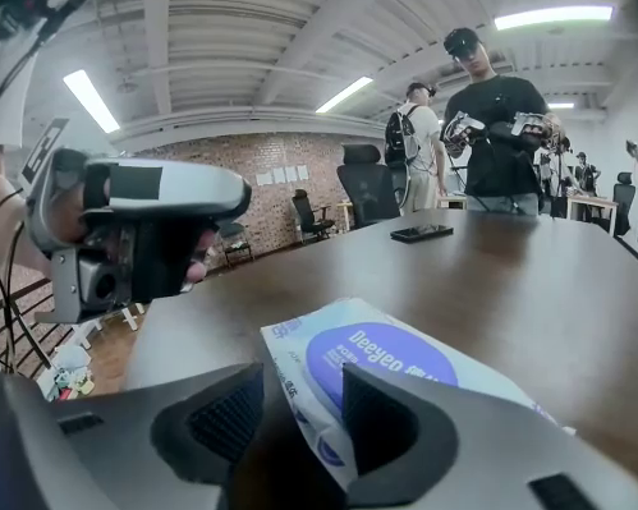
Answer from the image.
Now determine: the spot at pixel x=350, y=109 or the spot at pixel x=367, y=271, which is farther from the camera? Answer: the spot at pixel x=350, y=109
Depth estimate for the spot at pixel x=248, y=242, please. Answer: 11.6 ft
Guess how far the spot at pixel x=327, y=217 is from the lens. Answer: 14.9 ft
